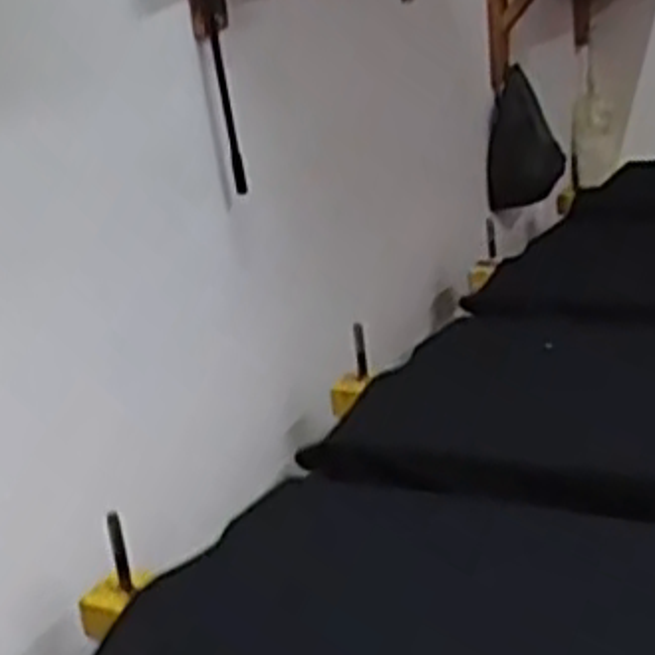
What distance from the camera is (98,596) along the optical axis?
3.258 feet

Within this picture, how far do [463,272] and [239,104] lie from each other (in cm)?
62.2

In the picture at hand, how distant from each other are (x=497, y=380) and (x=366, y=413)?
0.179 metres

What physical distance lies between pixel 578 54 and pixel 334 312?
102.7 cm

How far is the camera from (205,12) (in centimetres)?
120.5

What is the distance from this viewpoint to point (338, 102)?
1.394 meters

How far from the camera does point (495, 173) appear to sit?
81.04 inches

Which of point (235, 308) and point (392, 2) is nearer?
point (235, 308)

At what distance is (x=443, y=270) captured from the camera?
5.656 ft

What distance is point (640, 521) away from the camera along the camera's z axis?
100.9cm

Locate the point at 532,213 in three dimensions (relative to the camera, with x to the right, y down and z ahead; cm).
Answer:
(39.0, -21.7, 214.3)

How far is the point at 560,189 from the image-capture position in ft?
6.828

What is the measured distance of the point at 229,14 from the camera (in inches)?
48.52

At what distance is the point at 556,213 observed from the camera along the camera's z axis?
211.8 centimetres

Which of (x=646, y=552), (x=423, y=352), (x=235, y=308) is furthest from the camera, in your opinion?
(x=423, y=352)

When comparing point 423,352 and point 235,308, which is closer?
point 235,308

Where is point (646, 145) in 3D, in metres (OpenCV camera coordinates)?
(0.680, -0.388, 2.412)

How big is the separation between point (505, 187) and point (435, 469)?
102.5 cm

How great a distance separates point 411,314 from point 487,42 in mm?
493

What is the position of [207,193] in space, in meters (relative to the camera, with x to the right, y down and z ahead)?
(-0.136, -0.151, 1.268)

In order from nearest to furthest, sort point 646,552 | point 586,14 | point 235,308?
point 646,552 → point 235,308 → point 586,14

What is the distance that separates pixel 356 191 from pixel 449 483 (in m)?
0.472
